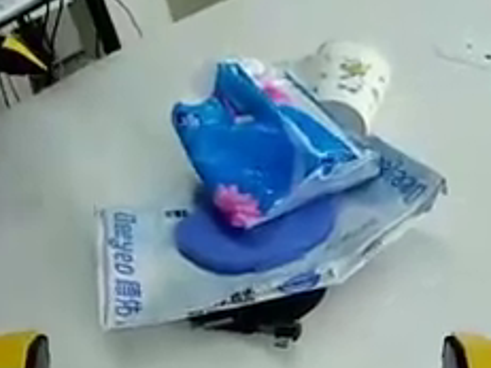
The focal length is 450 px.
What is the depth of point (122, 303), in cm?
23.7
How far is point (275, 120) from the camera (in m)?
0.298
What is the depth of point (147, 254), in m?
0.278
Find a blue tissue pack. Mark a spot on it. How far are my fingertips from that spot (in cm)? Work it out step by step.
Where the fingertips would meet: at (271, 322), depth ≈ 12.8 cm
Blue tissue pack: at (266, 152), depth ≈ 28.9 cm
Ahead = object depth − fingertip depth = 28.9 − 12.8 = 16.1 cm
Right of the fingertips ≈ 1.0 cm
Down from the fingertips ≈ -4.7 cm
Straight-line distance = √(ahead² + right² + down²) = √(16.1² + 1.0² + (-4.7)²) = 16.8 cm
